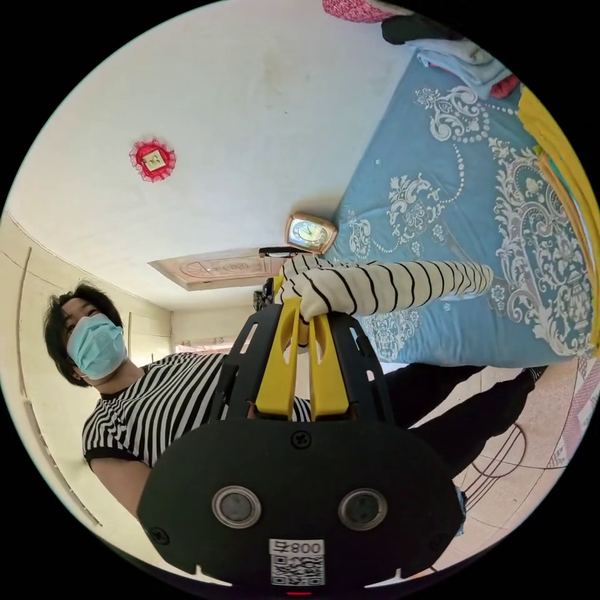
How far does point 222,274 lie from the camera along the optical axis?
2.584 metres

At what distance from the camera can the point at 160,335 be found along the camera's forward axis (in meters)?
3.377

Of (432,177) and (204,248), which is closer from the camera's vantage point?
(432,177)

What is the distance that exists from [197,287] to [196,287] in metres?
0.012

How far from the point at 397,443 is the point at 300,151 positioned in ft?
3.868

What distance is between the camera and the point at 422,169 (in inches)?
18.05

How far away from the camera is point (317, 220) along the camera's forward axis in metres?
1.315

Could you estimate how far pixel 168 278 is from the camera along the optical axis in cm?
216.1

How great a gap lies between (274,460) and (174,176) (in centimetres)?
136.5

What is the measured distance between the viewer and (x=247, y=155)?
0.747 m

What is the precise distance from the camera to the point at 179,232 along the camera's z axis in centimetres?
128.9

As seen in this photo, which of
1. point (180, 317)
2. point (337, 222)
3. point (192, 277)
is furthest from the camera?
point (180, 317)

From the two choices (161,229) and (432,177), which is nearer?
(432,177)

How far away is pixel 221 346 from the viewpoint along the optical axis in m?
3.775

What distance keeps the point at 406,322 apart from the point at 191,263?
2408mm

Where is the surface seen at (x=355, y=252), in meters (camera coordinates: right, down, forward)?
(0.363, -0.362, 1.124)

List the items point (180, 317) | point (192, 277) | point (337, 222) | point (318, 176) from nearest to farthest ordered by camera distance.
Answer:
point (318, 176)
point (337, 222)
point (192, 277)
point (180, 317)

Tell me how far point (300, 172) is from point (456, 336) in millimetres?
1207

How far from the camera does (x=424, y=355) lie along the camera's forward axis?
0.624 metres

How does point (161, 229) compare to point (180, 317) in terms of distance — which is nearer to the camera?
point (161, 229)

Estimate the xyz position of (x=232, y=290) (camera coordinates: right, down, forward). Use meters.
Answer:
(-1.301, -0.288, 3.114)

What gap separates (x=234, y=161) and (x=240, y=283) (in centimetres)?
228.8

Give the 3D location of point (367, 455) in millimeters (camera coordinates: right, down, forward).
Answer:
(20, 46, 39)
